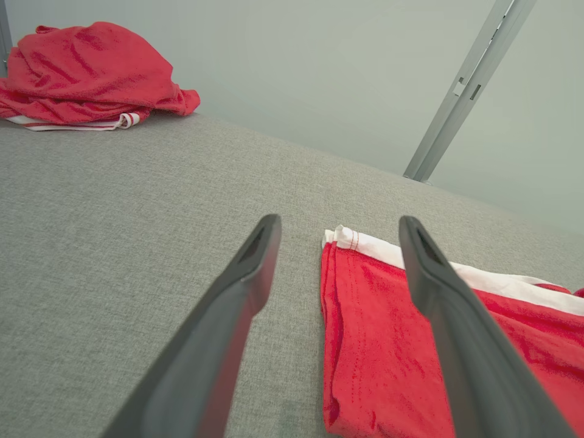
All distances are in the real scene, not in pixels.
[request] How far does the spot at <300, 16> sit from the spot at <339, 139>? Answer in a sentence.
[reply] The spot at <339, 139> and the spot at <300, 16> sit about 10.6in from each other.
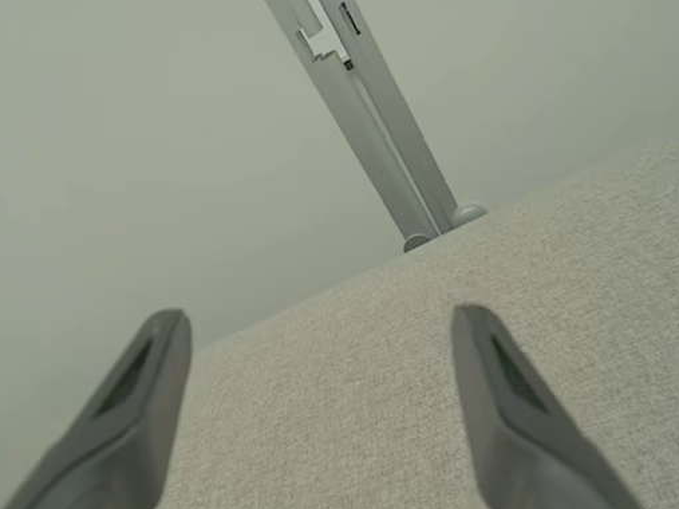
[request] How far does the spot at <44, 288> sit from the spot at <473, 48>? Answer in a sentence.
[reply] The spot at <473, 48> and the spot at <44, 288> sit about 23.5in from each other.
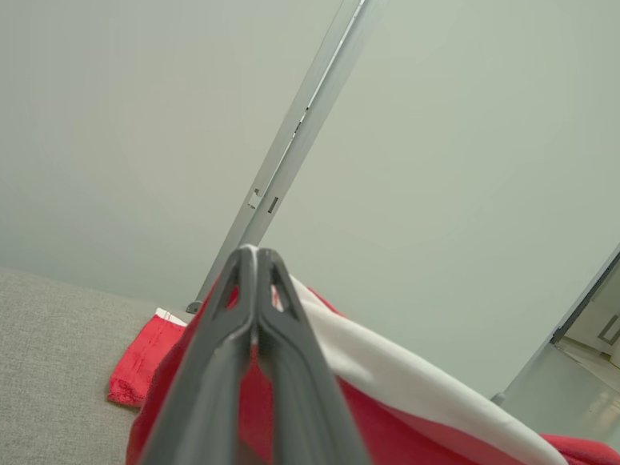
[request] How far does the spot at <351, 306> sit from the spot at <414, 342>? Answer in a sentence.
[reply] The spot at <414, 342> and the spot at <351, 306> sit about 9.8in from each other.
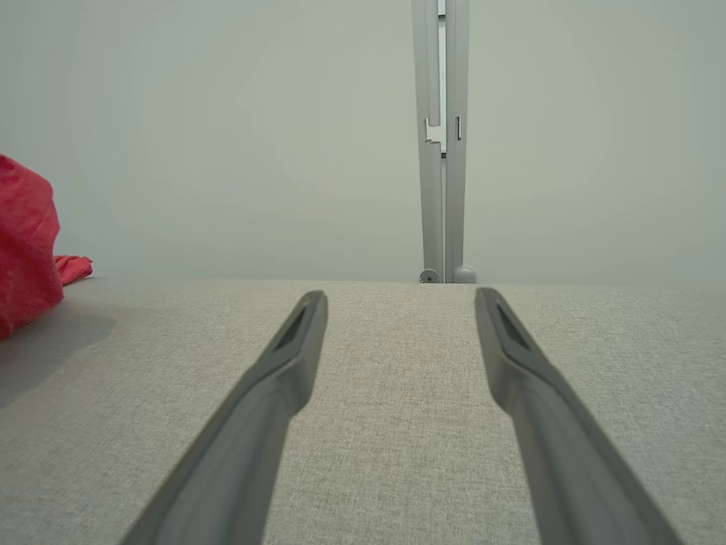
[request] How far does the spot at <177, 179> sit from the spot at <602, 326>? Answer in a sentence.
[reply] The spot at <602, 326> and the spot at <177, 179> sit about 29.5in from each other.
